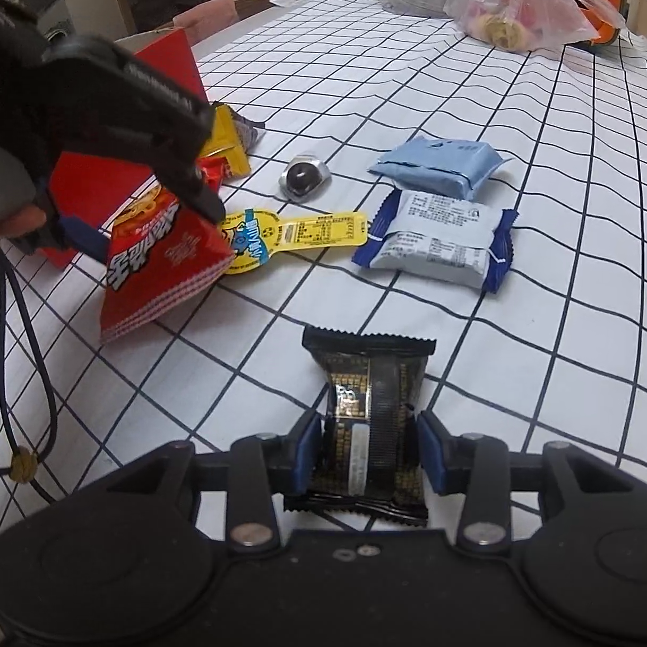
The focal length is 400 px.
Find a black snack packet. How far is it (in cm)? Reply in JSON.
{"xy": [368, 468], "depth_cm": 13.1}
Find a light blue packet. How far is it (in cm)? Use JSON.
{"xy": [453, 169], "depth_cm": 22.6}
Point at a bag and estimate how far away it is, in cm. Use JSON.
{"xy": [515, 8], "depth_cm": 35.1}
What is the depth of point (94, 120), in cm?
11.1
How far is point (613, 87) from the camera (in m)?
0.354
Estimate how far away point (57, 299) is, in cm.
22.8
